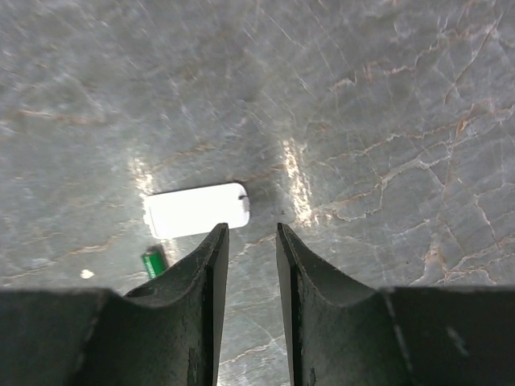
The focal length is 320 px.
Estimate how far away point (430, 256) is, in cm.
20.1
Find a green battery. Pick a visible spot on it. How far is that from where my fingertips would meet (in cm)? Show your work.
Where the fingertips would meet: at (251, 232), depth ~ 14.9 cm
Green battery: at (154, 260), depth ~ 19.0 cm
Ahead = object depth - fingertip depth = 19.0 - 14.9 = 4.1 cm
Right of the fingertips ~ -5.9 cm
Down from the fingertips ~ 2.3 cm
Straight-line distance = sqrt(ahead**2 + right**2 + down**2) = sqrt(4.1**2 + (-5.9)**2 + 2.3**2) = 7.5 cm
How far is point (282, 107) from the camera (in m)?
0.181
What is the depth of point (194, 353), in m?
0.064
